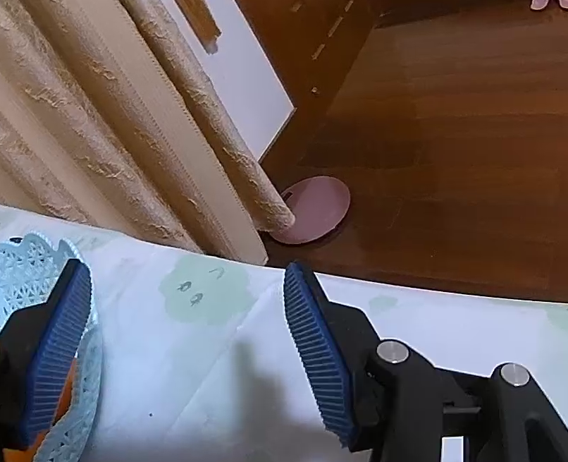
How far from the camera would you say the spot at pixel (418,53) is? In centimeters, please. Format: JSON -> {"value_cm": 178.4}
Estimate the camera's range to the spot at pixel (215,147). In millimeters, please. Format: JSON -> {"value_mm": 1021}
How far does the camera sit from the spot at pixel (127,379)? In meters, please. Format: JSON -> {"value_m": 0.194}
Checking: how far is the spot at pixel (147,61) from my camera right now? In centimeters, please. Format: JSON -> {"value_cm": 82.7}
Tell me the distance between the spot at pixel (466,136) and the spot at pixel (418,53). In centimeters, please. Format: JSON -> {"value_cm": 66.2}
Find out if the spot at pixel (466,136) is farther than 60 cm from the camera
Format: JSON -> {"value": true}
